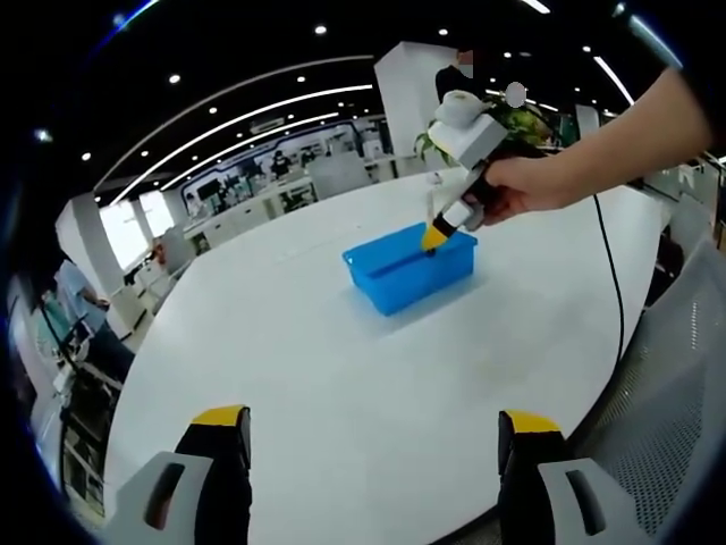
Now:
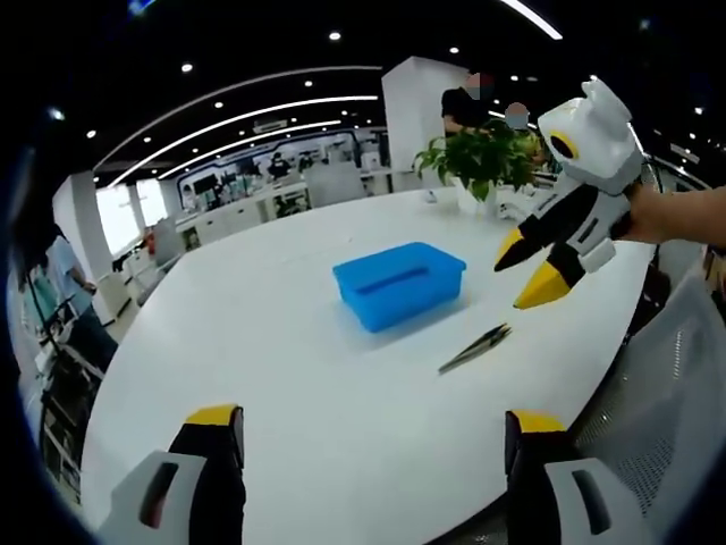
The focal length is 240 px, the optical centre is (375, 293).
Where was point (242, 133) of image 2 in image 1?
[240, 135]
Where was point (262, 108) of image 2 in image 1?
[258, 108]
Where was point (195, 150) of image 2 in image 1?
[195, 157]
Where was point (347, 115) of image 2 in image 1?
[344, 106]
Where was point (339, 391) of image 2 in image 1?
[356, 378]
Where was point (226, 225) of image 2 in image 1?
[234, 226]
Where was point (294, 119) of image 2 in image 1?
[291, 116]
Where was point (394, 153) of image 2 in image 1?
[395, 140]
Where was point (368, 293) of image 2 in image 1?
[380, 276]
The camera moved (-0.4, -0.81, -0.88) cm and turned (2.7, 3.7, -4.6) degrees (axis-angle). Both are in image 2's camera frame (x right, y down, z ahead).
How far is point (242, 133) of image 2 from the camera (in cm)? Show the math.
Same point in image 1: (240, 135)
Lens distortion: too large to triangulate
Estimated depth ≈ 342.8 cm
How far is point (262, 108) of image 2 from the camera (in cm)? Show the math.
Same point in image 1: (258, 108)
Lens distortion: too large to triangulate
Estimated depth ≈ 296.5 cm
